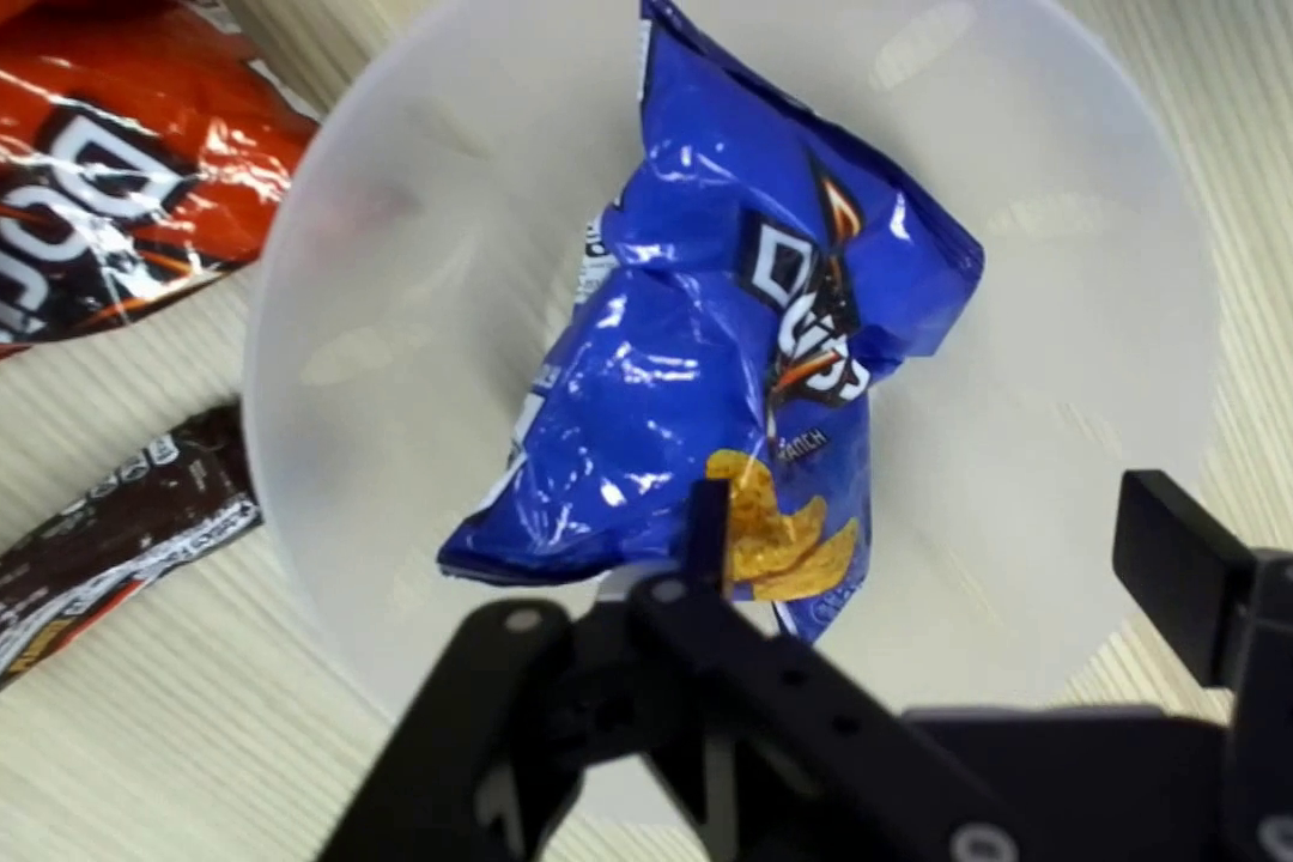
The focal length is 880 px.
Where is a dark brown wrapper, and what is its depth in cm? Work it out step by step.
Location: (122, 528)
Edges: (82, 497), (141, 589)
Apparent span = sqrt((141 - 82)**2 + (589 - 497)**2) = 109 px
Physical span ~ 3.0 cm
Distance from the camera = focal length * physical span / apparent span = 880 * 3.0 / 109 = 24.2 cm
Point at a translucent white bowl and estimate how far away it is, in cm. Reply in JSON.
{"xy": [1070, 358], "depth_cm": 24.2}
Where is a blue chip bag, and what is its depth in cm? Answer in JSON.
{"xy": [710, 310], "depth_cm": 16.8}
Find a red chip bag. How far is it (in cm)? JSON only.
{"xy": [122, 156], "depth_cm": 17.7}
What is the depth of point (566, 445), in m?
0.167
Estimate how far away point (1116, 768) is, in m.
0.089
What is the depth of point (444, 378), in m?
0.224
